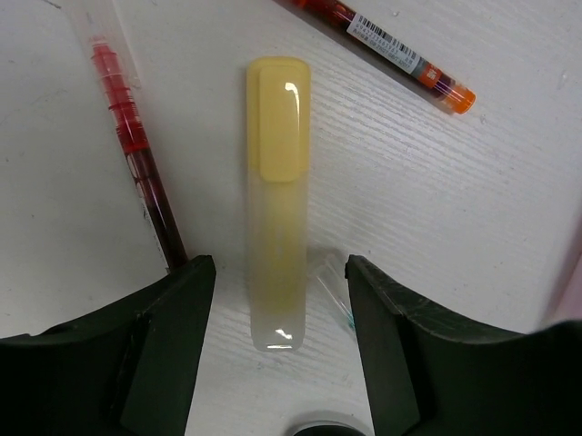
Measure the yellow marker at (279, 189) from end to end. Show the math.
True span ≈ 12.3 cm
Edge pixels: (279, 57), (279, 350)
Span in the image = 350 - 57 = 293 px
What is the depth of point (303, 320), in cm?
16.1
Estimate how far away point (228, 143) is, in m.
0.141
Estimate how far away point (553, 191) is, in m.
0.160
